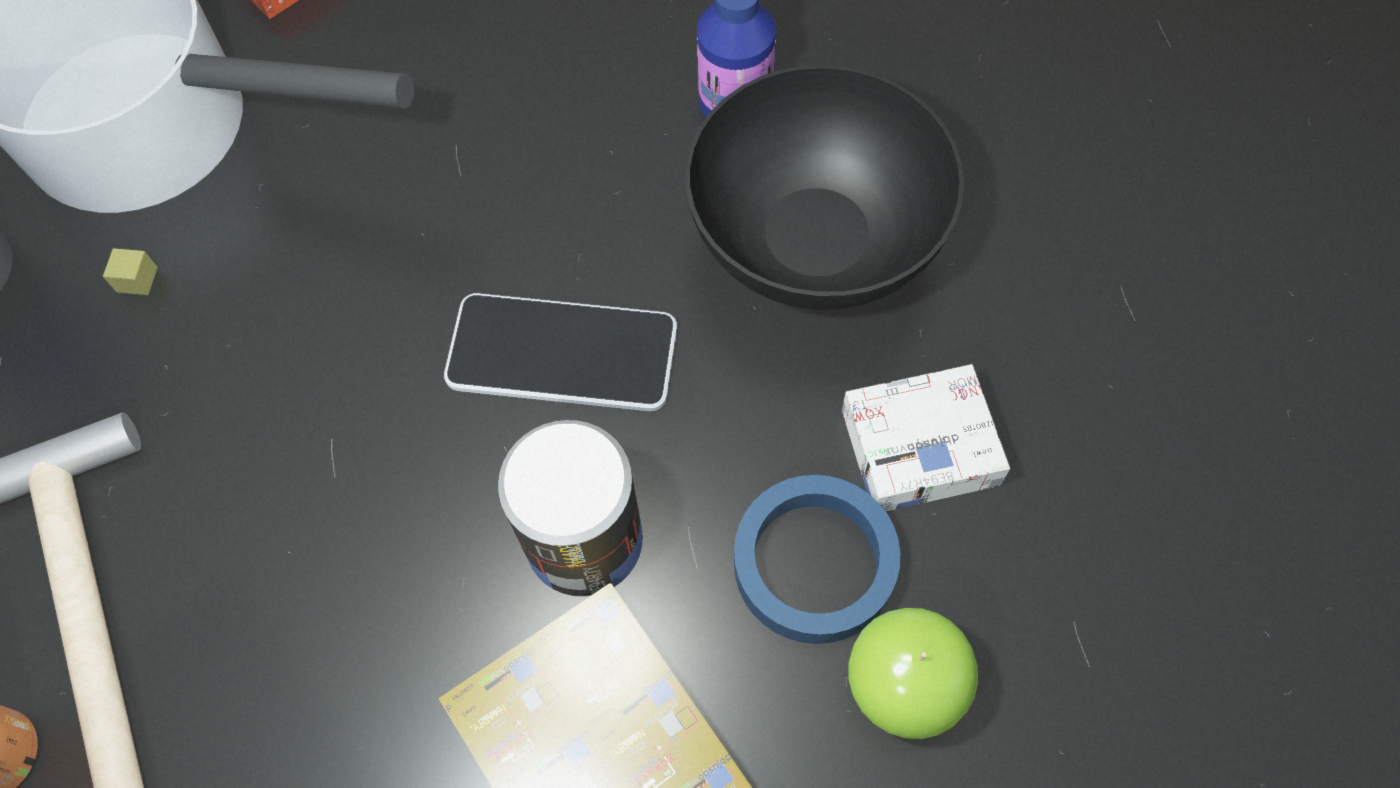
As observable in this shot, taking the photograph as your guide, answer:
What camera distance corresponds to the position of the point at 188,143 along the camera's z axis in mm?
866

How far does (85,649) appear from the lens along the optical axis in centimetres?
72.7

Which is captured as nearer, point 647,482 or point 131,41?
point 647,482

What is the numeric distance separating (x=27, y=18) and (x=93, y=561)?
413mm

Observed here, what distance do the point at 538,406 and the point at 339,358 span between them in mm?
143

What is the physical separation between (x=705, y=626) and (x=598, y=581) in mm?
73

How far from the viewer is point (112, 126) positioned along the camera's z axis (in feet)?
2.66

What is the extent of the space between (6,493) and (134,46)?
372mm

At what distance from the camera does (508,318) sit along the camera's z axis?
2.741 feet

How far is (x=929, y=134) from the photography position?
834 millimetres

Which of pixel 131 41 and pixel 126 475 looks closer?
pixel 126 475

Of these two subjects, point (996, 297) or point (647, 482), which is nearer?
point (647, 482)

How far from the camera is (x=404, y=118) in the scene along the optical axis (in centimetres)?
91.9

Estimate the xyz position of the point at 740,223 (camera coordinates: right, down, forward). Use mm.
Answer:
(28, -120, 862)

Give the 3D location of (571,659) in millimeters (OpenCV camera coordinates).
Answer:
(-75, 155, 717)

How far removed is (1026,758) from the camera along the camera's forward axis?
0.71 metres

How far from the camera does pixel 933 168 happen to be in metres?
0.84
